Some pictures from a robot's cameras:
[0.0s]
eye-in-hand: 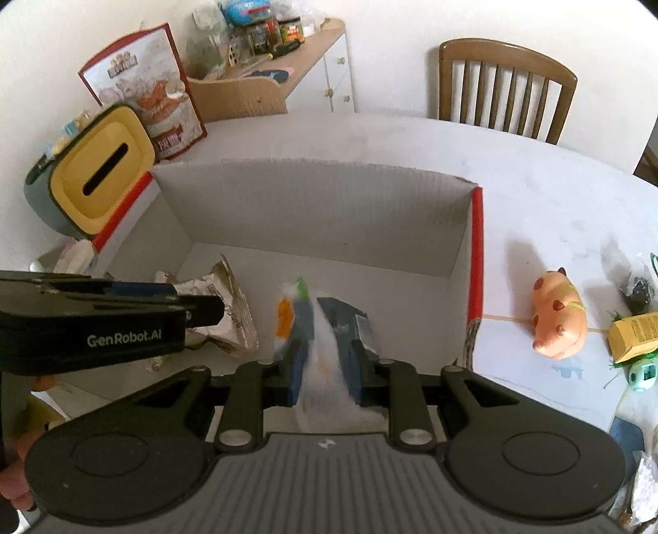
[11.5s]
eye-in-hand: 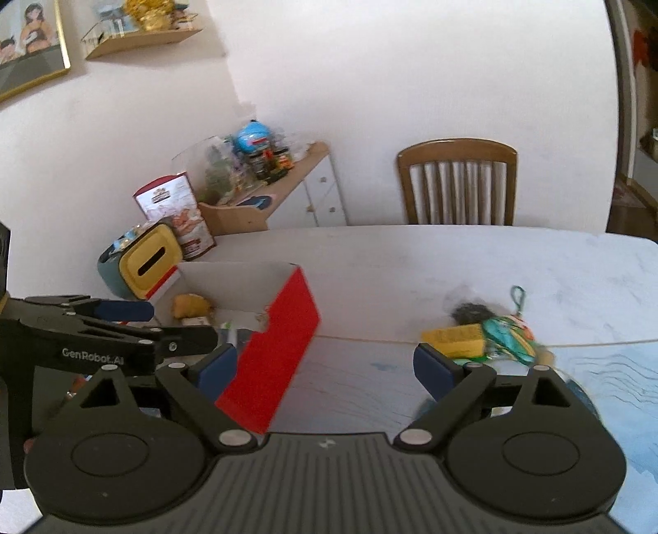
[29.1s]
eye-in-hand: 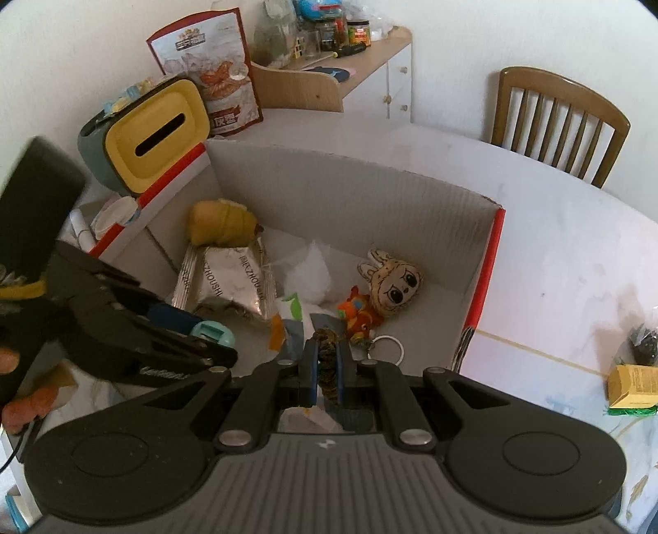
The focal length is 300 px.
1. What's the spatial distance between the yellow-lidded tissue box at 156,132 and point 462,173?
428 millimetres
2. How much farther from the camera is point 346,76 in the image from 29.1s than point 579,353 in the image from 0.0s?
329 millimetres
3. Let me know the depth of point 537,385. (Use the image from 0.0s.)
196 millimetres
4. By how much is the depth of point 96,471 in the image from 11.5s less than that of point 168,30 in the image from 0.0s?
256 millimetres
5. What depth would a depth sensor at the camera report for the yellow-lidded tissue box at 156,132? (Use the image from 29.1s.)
364 millimetres
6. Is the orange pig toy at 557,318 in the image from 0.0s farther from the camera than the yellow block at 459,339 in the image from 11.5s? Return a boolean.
False
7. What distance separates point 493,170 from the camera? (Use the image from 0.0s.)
330 millimetres
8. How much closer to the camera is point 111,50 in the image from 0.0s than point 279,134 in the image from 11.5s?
890 millimetres
